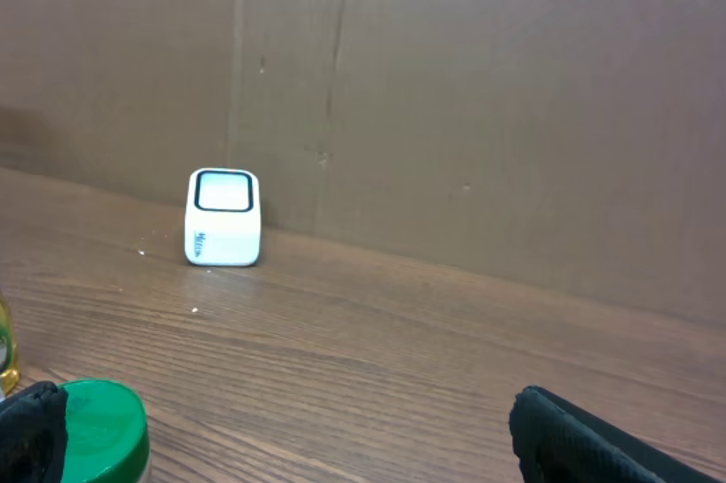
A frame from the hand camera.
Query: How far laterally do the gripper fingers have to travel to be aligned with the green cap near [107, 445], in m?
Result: 0.090 meters left, more or less.
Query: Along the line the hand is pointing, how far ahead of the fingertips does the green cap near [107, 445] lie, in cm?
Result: 7.5 centimeters along the approach axis.
